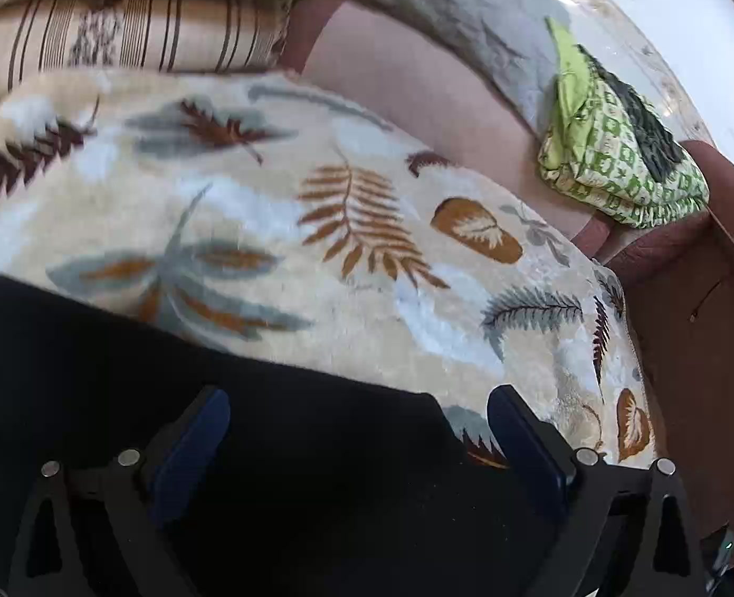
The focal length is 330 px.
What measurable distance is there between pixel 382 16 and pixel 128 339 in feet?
1.928

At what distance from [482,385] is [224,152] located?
0.273 meters

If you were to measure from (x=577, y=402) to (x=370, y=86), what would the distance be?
537 millimetres

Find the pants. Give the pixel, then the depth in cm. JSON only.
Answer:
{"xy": [110, 372], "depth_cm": 10.4}

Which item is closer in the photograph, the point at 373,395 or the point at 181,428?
the point at 181,428

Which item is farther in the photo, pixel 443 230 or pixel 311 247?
pixel 443 230

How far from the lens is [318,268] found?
0.702ft

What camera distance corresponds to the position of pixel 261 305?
17.6cm

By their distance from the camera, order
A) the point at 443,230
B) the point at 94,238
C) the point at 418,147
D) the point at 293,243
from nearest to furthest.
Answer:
the point at 94,238
the point at 293,243
the point at 443,230
the point at 418,147

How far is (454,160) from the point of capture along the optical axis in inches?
20.55

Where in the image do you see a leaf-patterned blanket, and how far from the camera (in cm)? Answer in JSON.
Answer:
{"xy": [268, 213], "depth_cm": 21.4}

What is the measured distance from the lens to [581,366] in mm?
277

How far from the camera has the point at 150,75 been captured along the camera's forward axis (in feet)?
0.761

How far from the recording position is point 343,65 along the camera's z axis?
0.446 metres

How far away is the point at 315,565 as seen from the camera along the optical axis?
0.103m

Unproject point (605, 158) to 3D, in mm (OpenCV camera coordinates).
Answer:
(398, -230, 395)

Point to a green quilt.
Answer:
(623, 160)

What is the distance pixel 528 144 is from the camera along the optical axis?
479 mm

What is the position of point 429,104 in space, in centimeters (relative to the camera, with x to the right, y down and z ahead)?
(10.8, -32.5, 47.3)

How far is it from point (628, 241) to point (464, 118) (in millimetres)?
466
